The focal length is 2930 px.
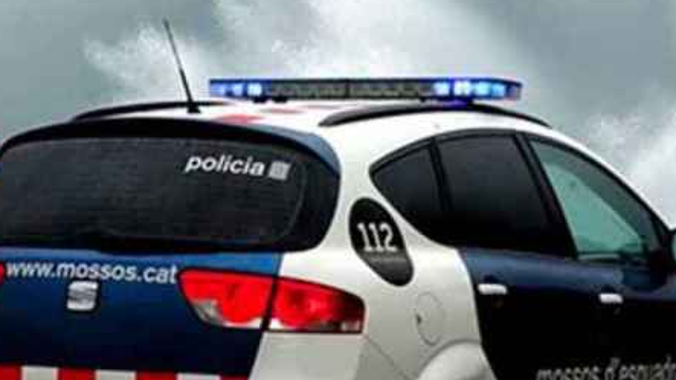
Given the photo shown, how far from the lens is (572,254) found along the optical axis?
10225mm

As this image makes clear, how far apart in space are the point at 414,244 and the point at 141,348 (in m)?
1.02

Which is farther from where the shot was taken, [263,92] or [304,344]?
[263,92]

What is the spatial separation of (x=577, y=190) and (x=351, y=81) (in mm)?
1136

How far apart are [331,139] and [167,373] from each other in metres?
0.97

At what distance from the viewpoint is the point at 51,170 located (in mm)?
9044

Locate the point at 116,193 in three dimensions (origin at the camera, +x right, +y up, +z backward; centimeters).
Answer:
(-67, -1, -888)

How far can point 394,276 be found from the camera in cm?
887

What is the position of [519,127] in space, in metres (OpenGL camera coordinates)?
(0.64, 0.22, -10.30)

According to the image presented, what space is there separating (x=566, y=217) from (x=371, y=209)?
1.54 metres

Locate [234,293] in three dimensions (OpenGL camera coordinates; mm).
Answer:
(-303, -303, -8530)

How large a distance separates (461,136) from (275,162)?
44.1 inches

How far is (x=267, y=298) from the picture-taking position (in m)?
8.51

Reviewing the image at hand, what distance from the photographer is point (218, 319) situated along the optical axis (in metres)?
8.52

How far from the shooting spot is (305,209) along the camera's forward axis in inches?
345

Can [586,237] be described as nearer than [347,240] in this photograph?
No

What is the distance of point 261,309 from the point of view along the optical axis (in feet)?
27.9

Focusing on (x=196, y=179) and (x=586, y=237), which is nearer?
(x=196, y=179)

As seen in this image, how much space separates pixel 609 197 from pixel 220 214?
251cm

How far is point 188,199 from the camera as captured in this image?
8.79 metres

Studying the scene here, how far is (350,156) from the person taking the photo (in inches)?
355
